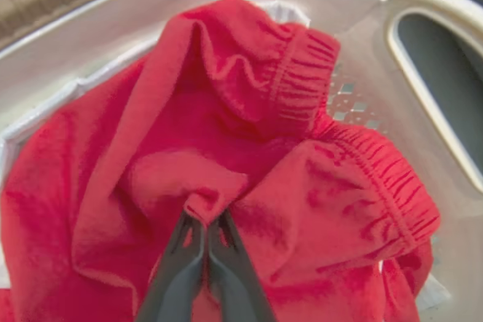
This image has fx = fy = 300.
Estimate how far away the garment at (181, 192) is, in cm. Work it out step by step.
Physical size ~ 17.5 cm
Endpoints: (5, 185), (433, 204)
Apparent size = sqrt((433 - 5)**2 + (204 - 185)**2) = 428 px
Depth = focal length * physical size / apparent size = 300 * 17.5 / 428 = 12.3 cm
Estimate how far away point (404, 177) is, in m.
0.12
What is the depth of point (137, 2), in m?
0.11
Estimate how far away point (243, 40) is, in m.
0.11
